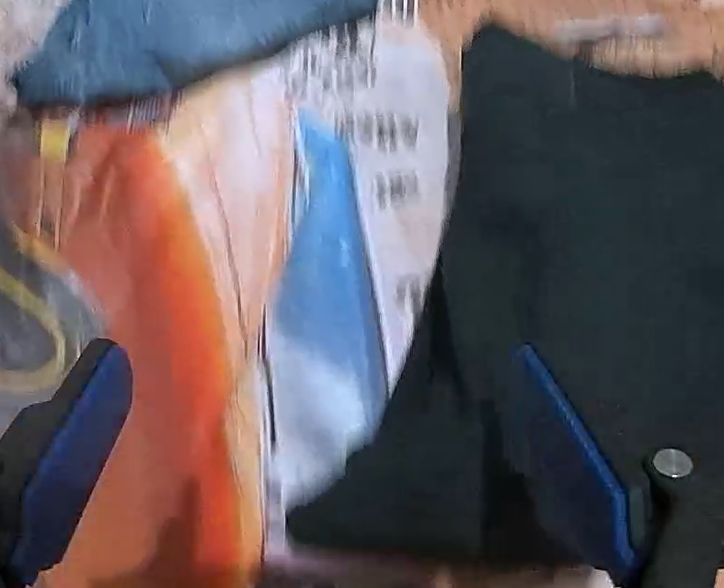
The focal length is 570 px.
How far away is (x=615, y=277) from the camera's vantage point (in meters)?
0.205

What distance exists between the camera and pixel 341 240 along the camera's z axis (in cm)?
24.8

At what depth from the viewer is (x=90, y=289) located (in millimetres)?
272

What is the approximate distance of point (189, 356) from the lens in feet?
0.862

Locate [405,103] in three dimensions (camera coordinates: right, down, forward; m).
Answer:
(0.023, -0.096, 0.275)

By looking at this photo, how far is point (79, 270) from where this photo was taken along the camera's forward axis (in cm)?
27.4

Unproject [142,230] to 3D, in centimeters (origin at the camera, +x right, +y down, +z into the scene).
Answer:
(-11.8, -3.2, 28.6)

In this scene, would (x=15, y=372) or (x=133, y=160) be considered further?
(x=133, y=160)

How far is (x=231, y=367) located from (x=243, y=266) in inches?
2.02

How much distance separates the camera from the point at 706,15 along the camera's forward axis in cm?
39.4

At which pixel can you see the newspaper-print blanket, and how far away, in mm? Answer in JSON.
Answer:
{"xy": [169, 250], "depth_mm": 283}

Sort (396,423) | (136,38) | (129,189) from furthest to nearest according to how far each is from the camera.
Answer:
(136,38) → (129,189) → (396,423)

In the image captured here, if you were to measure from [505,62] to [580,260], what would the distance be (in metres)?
0.108

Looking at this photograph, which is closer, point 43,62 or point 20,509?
point 20,509

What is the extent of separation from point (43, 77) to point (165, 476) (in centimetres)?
25.8

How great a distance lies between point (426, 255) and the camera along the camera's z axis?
238mm

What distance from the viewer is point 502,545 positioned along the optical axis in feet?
0.530

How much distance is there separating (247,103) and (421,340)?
7.18 inches
